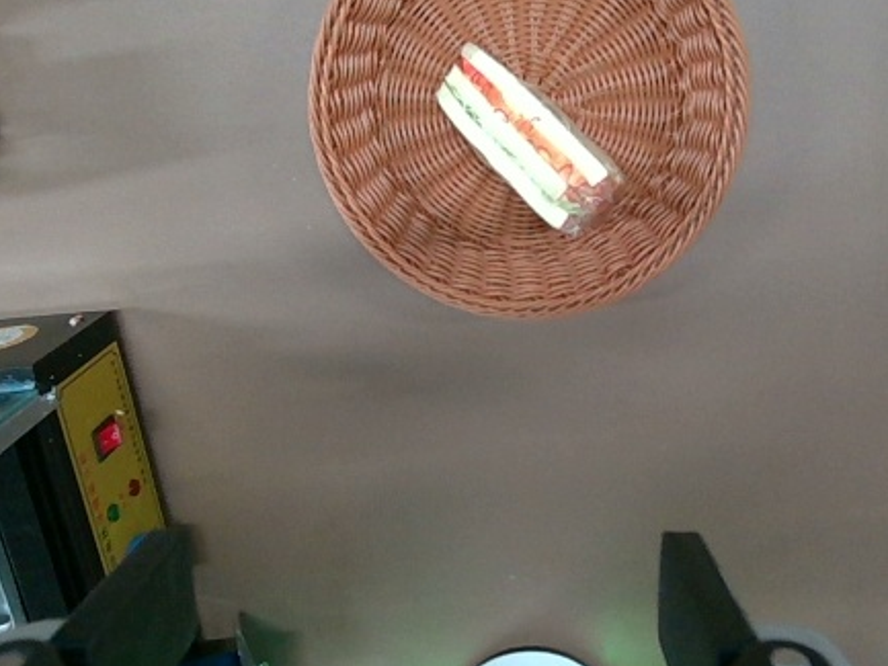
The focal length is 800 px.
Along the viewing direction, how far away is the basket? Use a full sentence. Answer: From the lens, the basket is about 551 mm away.
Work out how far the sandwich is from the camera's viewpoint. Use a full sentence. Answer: The sandwich appears at a camera distance of 496 mm.
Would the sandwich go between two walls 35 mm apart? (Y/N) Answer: N
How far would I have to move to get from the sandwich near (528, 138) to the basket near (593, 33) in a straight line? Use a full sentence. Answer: The estimated distance from the basket to the sandwich is 111 mm.
